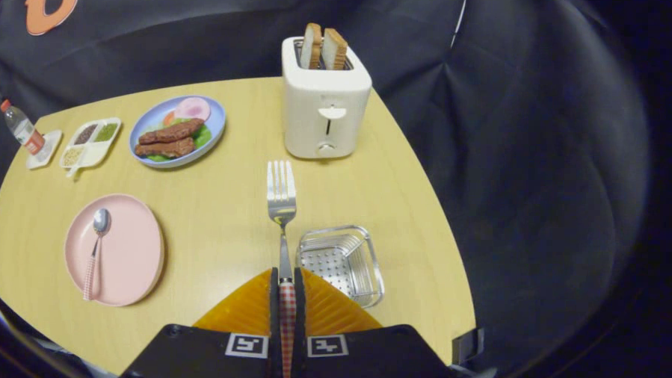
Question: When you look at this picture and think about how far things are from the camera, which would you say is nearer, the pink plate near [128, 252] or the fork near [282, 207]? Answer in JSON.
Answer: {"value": "fork"}

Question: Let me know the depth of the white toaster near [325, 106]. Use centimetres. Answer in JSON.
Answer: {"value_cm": 30.3}

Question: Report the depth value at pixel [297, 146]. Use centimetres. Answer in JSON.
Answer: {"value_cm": 38.1}

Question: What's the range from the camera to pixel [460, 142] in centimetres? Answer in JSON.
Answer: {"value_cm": 75.1}

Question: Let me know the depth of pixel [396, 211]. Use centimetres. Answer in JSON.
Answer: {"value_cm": 38.2}

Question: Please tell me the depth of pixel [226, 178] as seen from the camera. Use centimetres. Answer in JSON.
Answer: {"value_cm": 36.5}

